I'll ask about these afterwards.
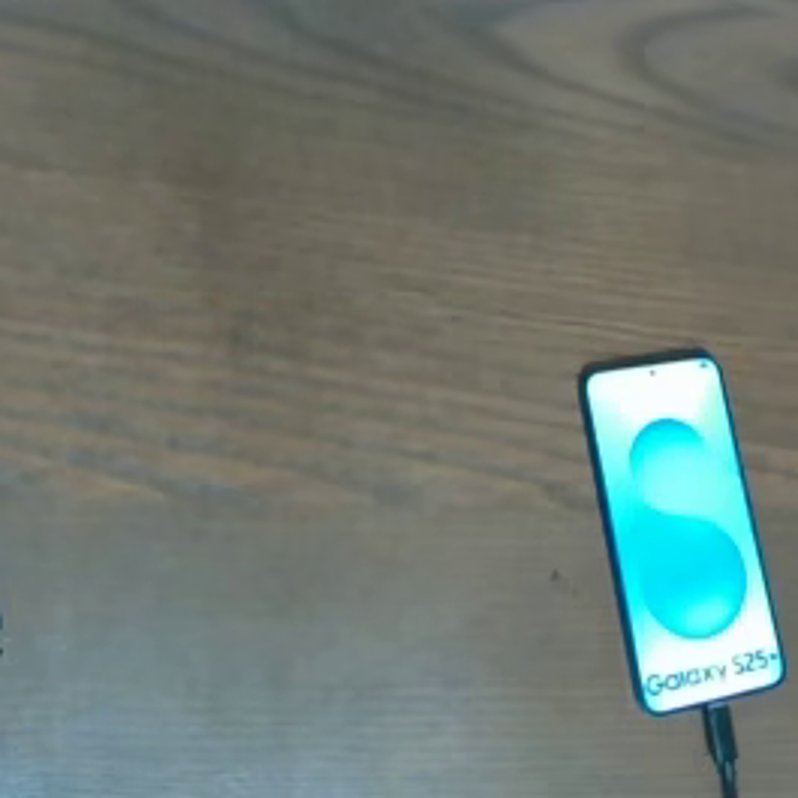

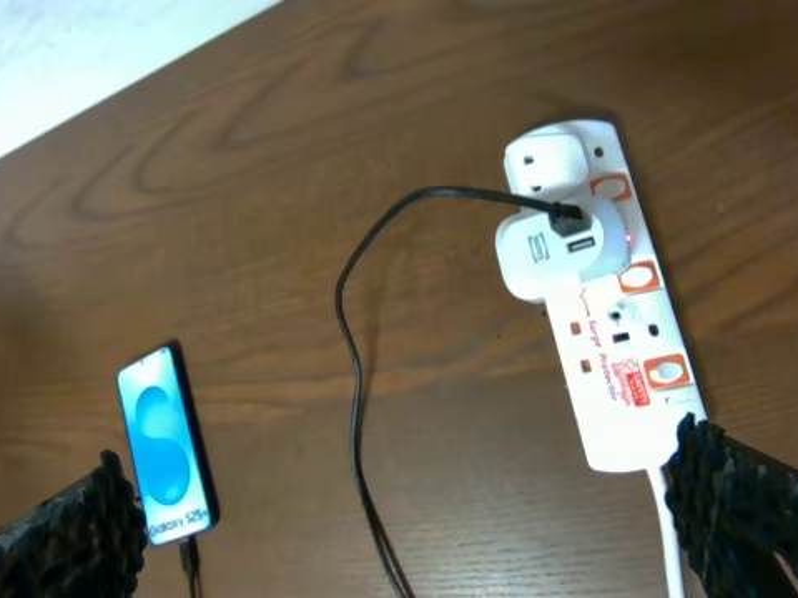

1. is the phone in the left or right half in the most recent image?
left
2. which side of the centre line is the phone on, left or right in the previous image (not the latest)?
right
